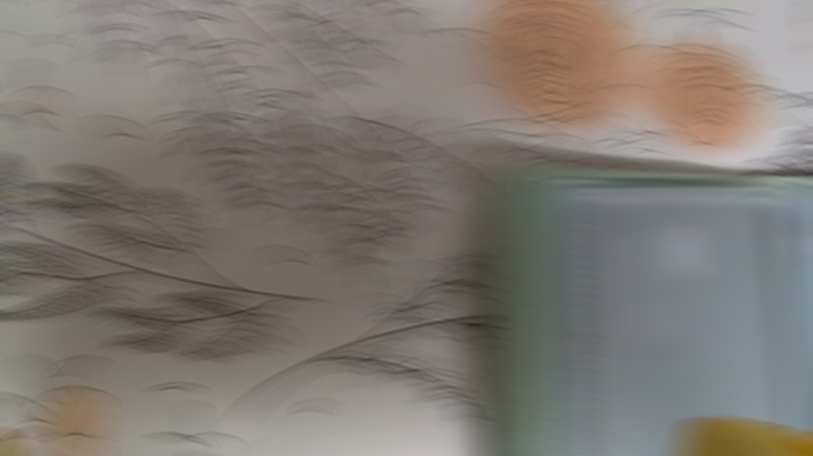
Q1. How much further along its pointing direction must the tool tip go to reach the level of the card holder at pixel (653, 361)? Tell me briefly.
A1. Looks like 53 mm.

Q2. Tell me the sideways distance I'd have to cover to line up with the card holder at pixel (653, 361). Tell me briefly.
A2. My estimate is 70 mm right.

